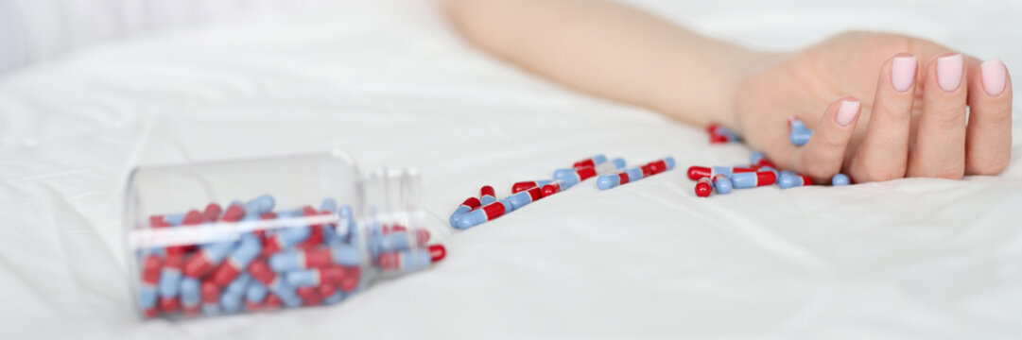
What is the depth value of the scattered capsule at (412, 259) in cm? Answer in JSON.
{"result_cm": 34.1}
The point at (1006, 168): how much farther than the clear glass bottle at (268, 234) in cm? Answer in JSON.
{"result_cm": 7.3}
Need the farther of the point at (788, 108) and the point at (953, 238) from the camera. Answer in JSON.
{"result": "point at (788, 108)"}
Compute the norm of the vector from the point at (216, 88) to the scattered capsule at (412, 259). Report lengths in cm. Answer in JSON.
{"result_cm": 24.7}
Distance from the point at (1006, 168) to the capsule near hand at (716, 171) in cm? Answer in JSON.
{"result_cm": 9.2}
